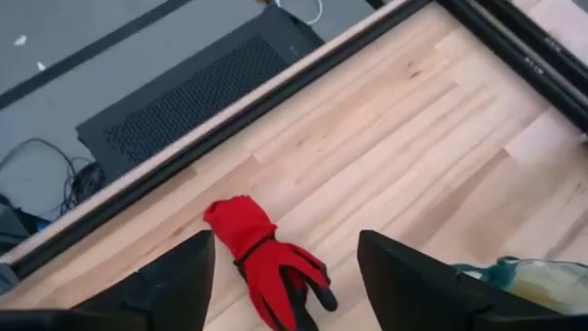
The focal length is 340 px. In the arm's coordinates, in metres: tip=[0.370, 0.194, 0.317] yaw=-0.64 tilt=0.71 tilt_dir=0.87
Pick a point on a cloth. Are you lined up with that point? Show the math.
Cloth: pixel (280, 270)
Where the gripper would land if it went straight down: (257, 295)
Gap right in the image ≈ 0.024 m
Gap up in the image ≈ 0.026 m
Image right, in the arm's axes = (cos(yaw), sin(yaw)) = (cos(-0.64), sin(-0.64)) = (0.802, -0.597)
Image up, in the arm's axes = (-sin(yaw), cos(yaw)) = (0.597, 0.802)
Move = gap right × image right + gap up × image up = 0.024 × (0.802, -0.597) + 0.026 × (0.597, 0.802) = (0.035, 0.007) m
New position = tip + move = (0.370, 0.194) + (0.035, 0.007) = (0.405, 0.201) m
Length of the move = √(0.035² + 0.007²) = 0.036 m
Lined up (within 0.02 m)? 0.036 ≥ 0.02, so no
